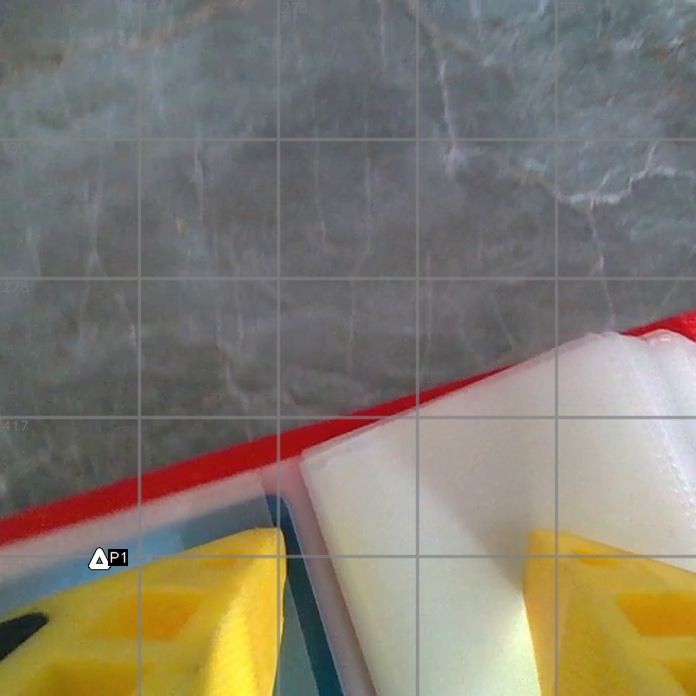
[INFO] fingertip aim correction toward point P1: 2.2 inches left, 0.3 inches down.
